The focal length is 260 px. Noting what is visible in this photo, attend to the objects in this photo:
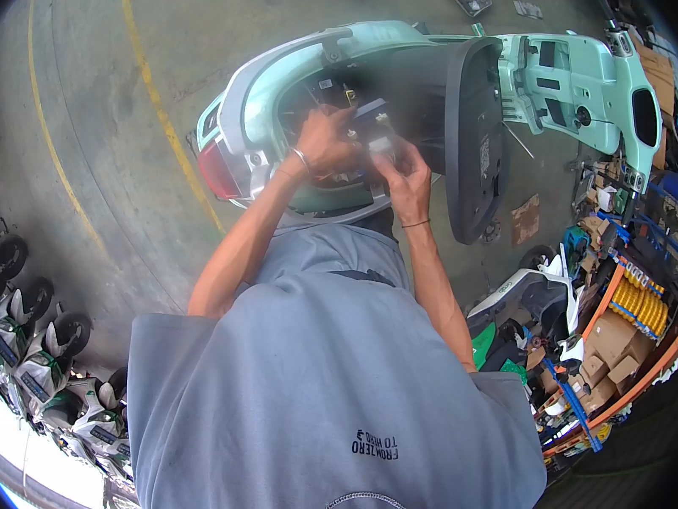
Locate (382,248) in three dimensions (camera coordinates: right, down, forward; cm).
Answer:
(7.9, -1.1, 46.6)

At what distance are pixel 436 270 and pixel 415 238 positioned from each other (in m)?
0.060

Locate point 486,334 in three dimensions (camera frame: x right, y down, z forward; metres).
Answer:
(0.938, 0.506, 1.412)

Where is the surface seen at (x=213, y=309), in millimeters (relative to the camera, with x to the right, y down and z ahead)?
(-161, 71, 303)

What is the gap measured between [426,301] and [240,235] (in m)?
0.291

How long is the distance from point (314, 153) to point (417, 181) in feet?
0.506

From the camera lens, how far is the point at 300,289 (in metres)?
0.262

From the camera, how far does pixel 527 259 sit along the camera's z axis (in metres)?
1.893

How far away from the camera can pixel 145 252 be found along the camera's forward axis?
121.1cm

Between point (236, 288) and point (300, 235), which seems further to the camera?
point (300, 235)

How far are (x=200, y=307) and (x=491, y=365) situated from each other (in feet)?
5.053

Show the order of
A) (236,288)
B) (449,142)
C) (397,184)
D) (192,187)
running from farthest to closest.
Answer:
(192,187) → (397,184) → (236,288) → (449,142)

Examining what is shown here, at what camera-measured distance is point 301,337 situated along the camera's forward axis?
0.707 ft

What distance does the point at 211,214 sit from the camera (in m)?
1.224

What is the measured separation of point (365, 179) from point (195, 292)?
396 millimetres

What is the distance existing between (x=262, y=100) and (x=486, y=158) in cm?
40.5

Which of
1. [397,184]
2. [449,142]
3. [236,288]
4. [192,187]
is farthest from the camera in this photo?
[192,187]

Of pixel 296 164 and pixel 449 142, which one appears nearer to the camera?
pixel 449 142

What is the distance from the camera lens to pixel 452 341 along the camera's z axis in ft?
1.219

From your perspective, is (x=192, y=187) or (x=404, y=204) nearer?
(x=404, y=204)

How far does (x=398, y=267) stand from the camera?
1.529 feet

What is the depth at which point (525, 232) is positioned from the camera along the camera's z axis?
1.856 metres

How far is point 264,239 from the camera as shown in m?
0.352
